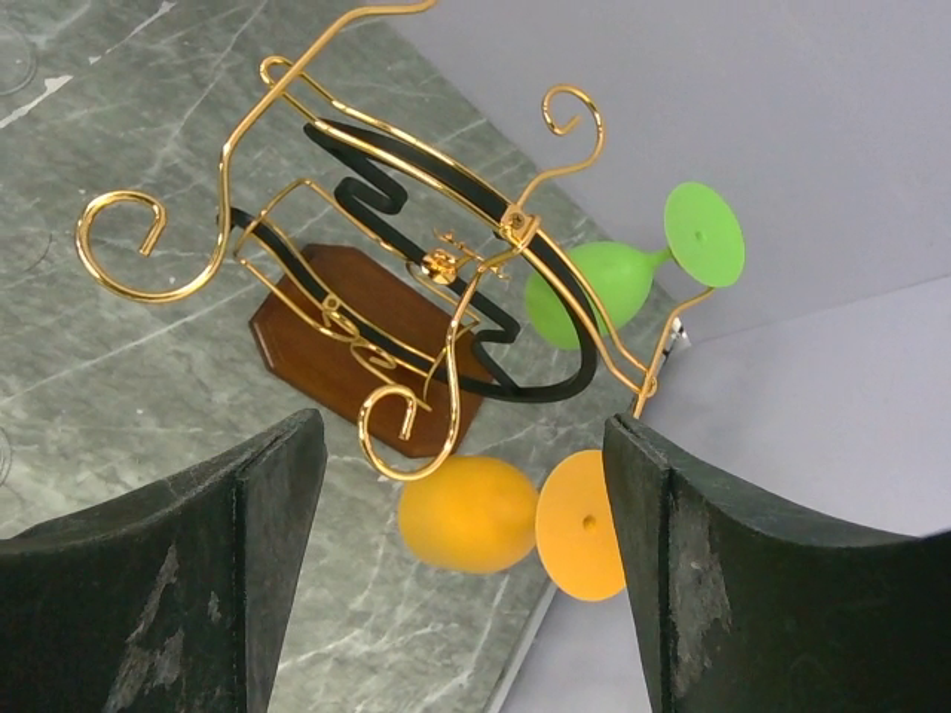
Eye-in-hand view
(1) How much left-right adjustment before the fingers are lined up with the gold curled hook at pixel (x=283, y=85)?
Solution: Left: 0.089m.
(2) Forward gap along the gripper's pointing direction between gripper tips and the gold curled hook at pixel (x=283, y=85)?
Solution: ~0.177m.
